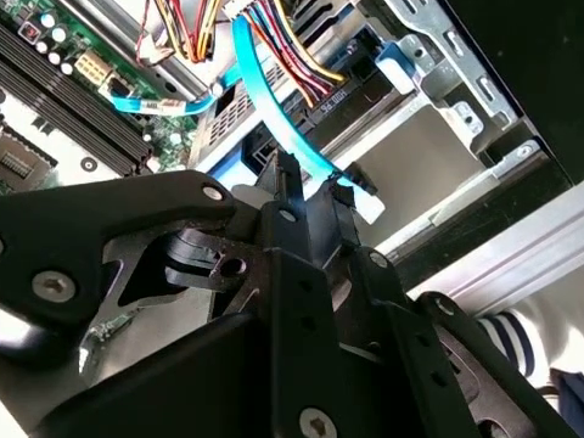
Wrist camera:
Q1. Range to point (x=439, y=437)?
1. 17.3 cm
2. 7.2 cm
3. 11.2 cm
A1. 2. 7.2 cm

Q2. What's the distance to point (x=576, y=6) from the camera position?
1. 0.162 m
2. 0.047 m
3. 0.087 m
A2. 1. 0.162 m

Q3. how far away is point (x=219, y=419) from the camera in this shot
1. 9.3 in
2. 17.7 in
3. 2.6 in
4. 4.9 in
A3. 3. 2.6 in

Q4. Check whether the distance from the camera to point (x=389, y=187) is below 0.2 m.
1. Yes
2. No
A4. 2. No

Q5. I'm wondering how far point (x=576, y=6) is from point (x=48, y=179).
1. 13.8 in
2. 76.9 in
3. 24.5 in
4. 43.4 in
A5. 1. 13.8 in

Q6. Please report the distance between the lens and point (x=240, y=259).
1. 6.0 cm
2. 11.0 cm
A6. 2. 11.0 cm

